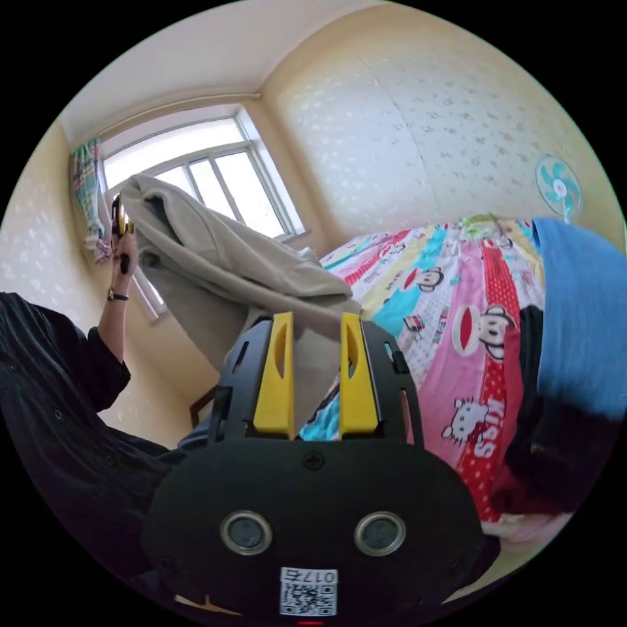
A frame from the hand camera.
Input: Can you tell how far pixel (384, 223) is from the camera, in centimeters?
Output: Somewhere near 202.6 centimeters.
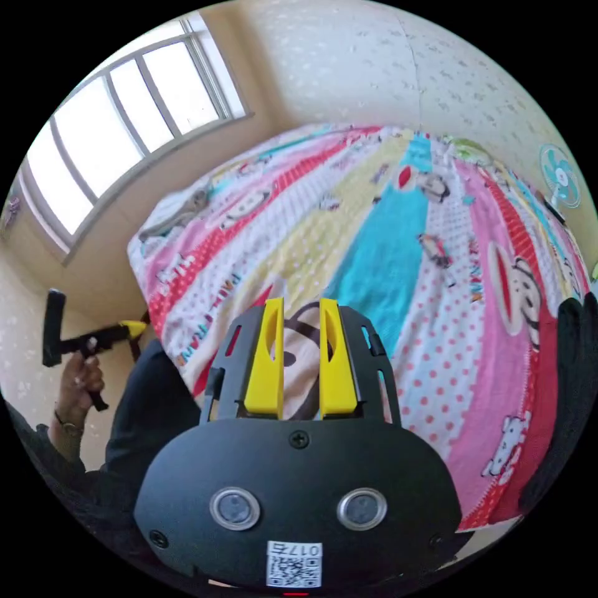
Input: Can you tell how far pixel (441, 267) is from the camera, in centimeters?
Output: Somewhere near 28.2 centimeters.
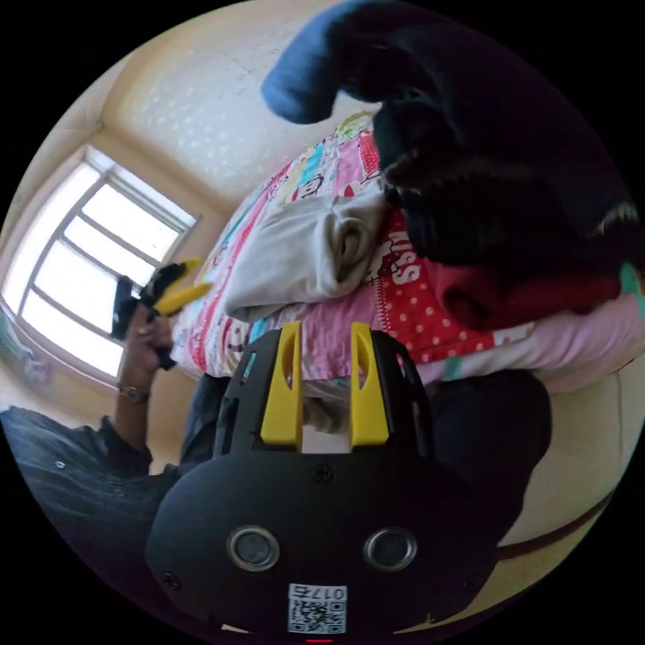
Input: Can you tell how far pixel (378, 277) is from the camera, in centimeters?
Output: Somewhere near 29.9 centimeters.
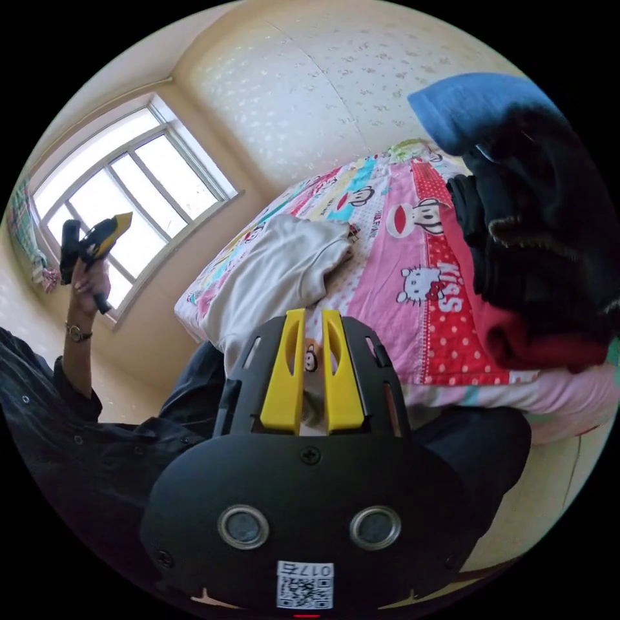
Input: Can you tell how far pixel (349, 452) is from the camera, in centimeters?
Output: Somewhere near 4.6 centimeters.
